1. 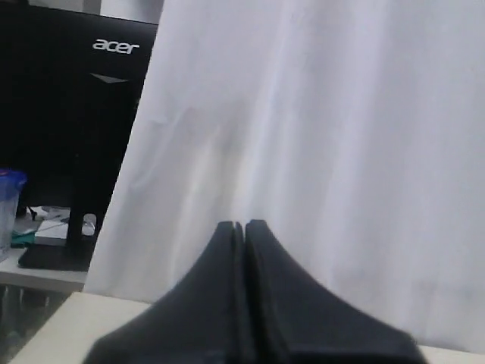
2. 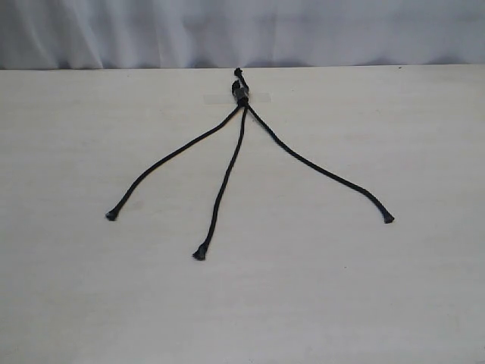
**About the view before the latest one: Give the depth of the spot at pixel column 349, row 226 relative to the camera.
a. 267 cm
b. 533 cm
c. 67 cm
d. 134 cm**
c

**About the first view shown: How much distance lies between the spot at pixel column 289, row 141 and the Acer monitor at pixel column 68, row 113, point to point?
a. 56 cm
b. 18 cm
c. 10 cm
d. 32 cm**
a

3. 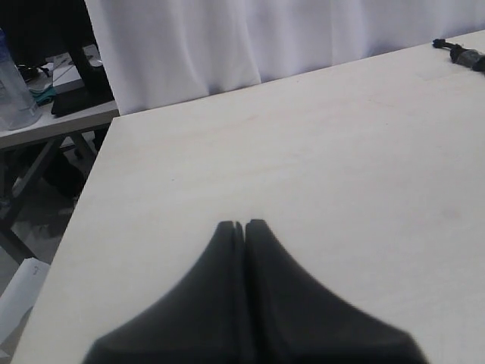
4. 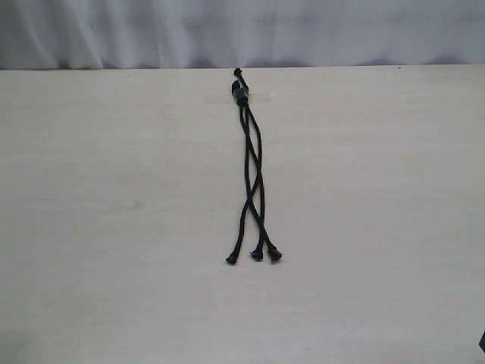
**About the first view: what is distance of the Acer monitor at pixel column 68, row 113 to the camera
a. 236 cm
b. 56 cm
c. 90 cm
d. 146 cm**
c

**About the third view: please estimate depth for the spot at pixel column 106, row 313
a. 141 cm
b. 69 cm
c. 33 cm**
c

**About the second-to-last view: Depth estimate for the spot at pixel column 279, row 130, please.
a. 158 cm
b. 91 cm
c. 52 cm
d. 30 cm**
c

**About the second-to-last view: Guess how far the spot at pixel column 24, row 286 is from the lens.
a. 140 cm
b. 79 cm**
b

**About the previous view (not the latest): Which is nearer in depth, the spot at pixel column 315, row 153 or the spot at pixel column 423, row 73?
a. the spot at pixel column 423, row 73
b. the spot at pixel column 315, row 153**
b

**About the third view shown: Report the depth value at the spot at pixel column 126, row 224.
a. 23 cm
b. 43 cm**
b

